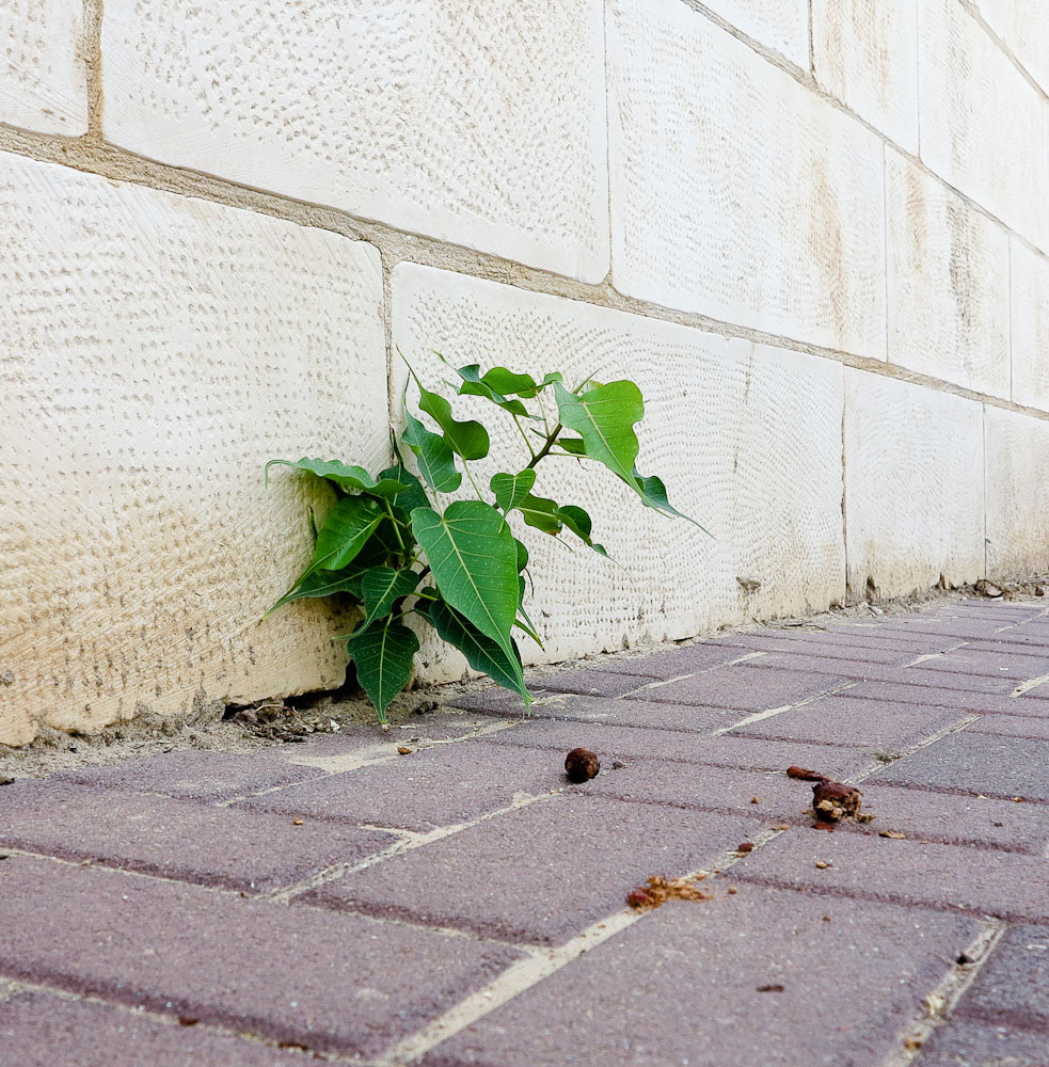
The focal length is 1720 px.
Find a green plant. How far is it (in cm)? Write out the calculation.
Pixel: (461, 534)
Edges: (349, 636), (631, 383)
Size in the image = √((631 - 349)² + (636 - 383)²) = 379 px
True size ≈ 20.0 cm
Distance from the camera = focal length · true size / size in the image = 1720 · 20.0 / 379 = 90.8 cm
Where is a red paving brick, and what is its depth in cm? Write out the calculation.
Pixel: (537, 869)
Edges: (303, 901), (758, 824)
Size in the image = √((758 - 303)² + (901 - 824)²) = 461 px
True size ≈ 17.9 cm
Distance from the camera = focal length · true size / size in the image = 1720 · 17.9 / 461 = 66.8 cm
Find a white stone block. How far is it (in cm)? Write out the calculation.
Pixel: (690, 440)
Edges: (393, 280), (838, 596)
Size in the image = √((838 - 393)² + (596 - 280)²) = 546 px
True size ≈ 39.6 cm
Distance from the camera = focal length · true size / size in the image = 1720 · 39.6 / 546 = 124.7 cm
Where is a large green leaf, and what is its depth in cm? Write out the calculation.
Pixel: (473, 563)
Edges: (447, 507), (509, 654)
Size in the image = √((509 - 447)² + (654 - 507)²) = 160 px
True size ≈ 8.1 cm
Distance from the camera = focal length · true size / size in the image = 1720 · 8.1 / 160 = 87.1 cm
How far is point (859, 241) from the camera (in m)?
1.596
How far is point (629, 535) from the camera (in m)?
1.188
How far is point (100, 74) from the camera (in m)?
0.832
